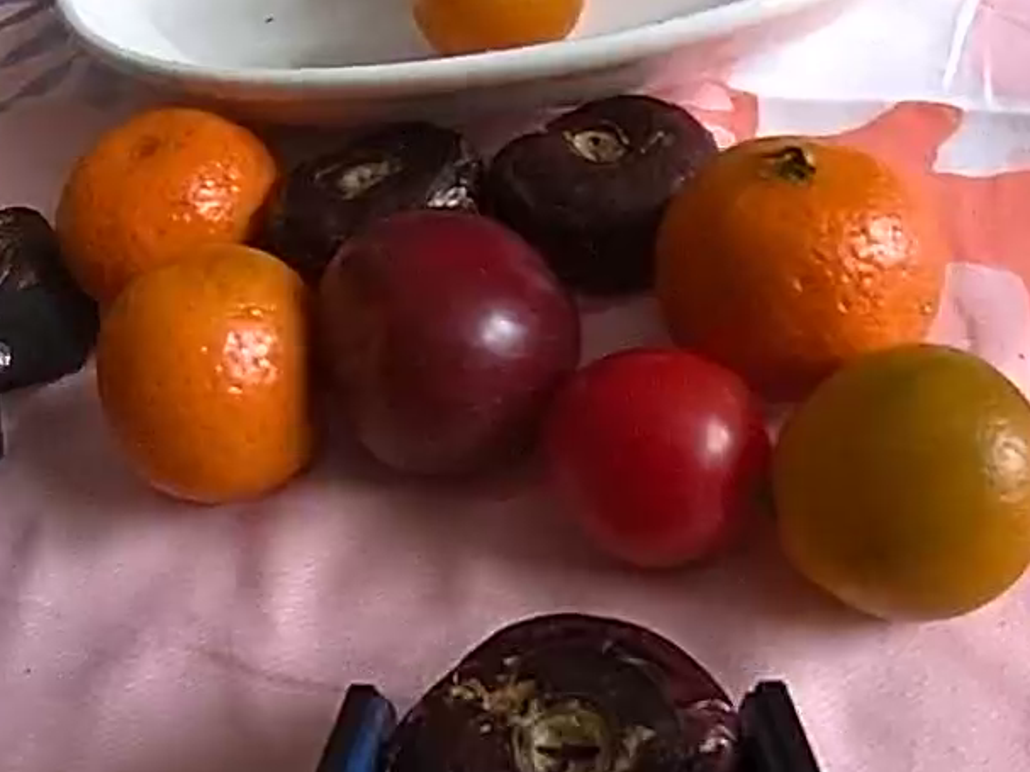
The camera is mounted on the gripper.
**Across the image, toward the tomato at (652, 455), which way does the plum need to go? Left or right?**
Right.

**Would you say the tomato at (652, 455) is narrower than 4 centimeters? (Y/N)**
Y.

